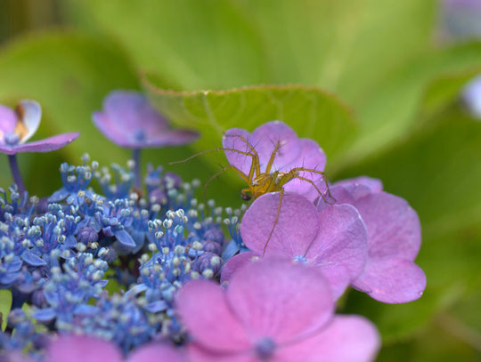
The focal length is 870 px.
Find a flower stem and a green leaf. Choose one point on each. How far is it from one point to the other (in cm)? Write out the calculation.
Flower stem: at (16, 173), depth ≈ 16.2 cm
Green leaf: at (257, 112), depth ≈ 18.0 cm
Difference across the image ≈ 4.7 cm
Depth difference = 18.0 − 16.2 = 1.8 cm
Distance = √(difference across the image² + depth difference²) = √(4.7² + 1.8²) = 5.0 cm
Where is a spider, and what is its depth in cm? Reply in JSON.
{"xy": [264, 177], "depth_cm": 14.8}
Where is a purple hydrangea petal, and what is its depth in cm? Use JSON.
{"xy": [280, 300], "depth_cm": 12.9}
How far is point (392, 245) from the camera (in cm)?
15.6
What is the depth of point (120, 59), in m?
0.238
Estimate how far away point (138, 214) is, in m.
0.151
